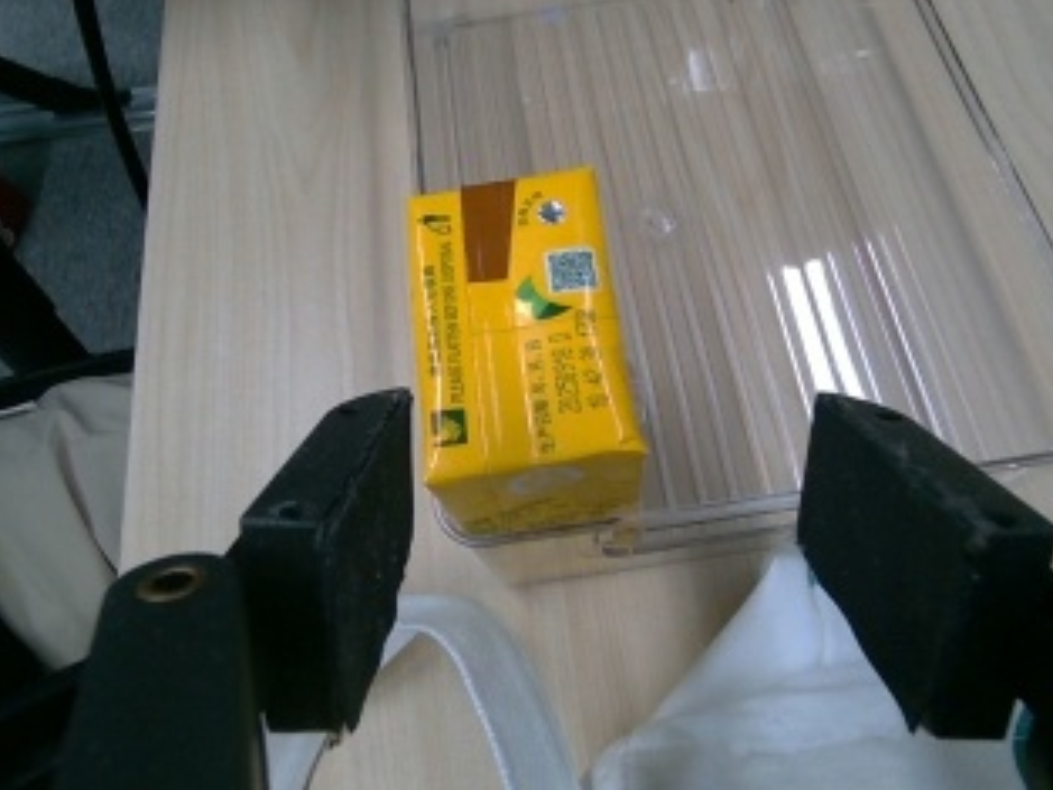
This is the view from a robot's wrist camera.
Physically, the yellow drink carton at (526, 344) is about 7 centimeters in length.
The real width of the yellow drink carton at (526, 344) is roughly 4 centimeters.
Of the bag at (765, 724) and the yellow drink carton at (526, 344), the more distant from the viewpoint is the bag.
